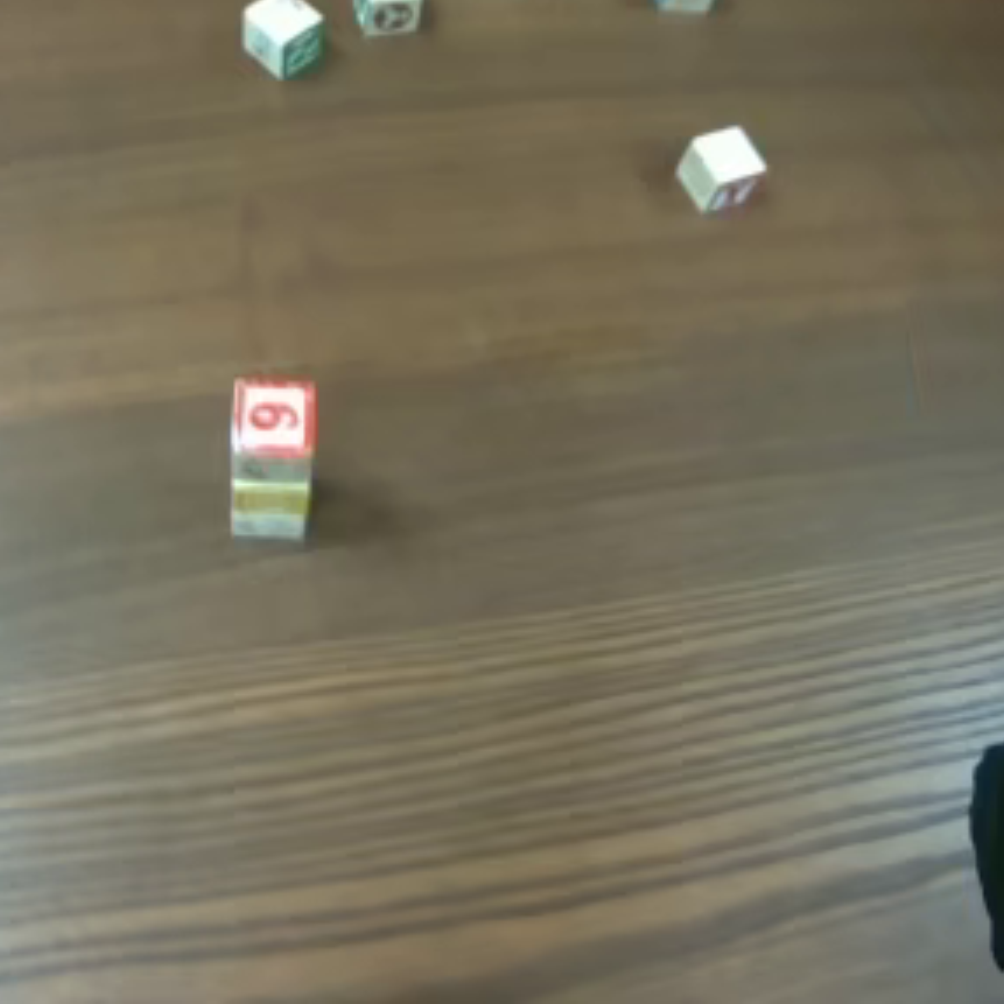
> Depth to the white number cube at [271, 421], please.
approx. 42 cm
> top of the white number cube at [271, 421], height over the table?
approx. 9 cm
